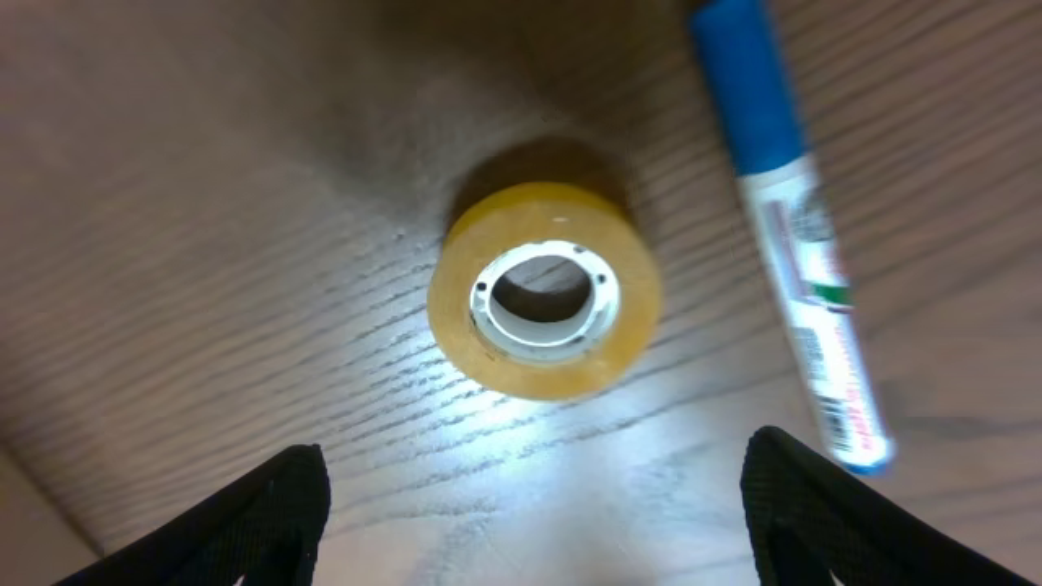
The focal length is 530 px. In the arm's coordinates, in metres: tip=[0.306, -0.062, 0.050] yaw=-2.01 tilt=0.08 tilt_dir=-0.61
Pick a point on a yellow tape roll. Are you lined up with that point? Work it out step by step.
Yellow tape roll: at (538, 360)
Spot straight below the gripper: (514, 368)
Error right in the picture ≈ 0.006 m
Error up in the picture ≈ 0.001 m
Picture right, in the arm's axes = (cos(yaw), sin(yaw)) = (cos(-2.01), sin(-2.01)) = (-0.425, -0.905)
Picture up, in the arm's axes = (-sin(yaw), cos(yaw)) = (0.905, -0.425)
Move = error right × picture right + error up × picture up = 0.006 × (-0.425, -0.905) + 0.001 × (0.905, -0.425) = (-0.002, -0.006) m
Target = tip + move = (0.306, -0.062) + (-0.002, -0.006) = (0.304, -0.068) m
Distance to move = √((-0.002)² + (-0.006)²) = 0.006 m
Lined up (within 0.02 m)? 0.006 < 0.02, so yes
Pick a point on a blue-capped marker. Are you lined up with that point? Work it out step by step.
Blue-capped marker: at (751, 90)
Spot straight below the gripper: (514, 368)
Error right in the picture ≈ 0.052 m
Error up in the picture ≈ 0.066 m
Picture right, in the arm's axes = (cos(yaw), sin(yaw)) = (cos(-2.01), sin(-2.01)) = (-0.425, -0.905)
Picture up, in the arm's axes = (-sin(yaw), cos(yaw)) = (0.905, -0.425)
Move = error right × picture right + error up × picture up = 0.052 × (-0.425, -0.905) + 0.066 × (0.905, -0.425) = (0.038, -0.075) m
Target = tip + move = (0.306, -0.062) + (0.038, -0.075) = (0.344, -0.137) m
Distance to move = √(0.038² + (-0.075)²) = 0.084 m
Lined up (within 0.02 m)? 0.084 ≥ 0.02, so no
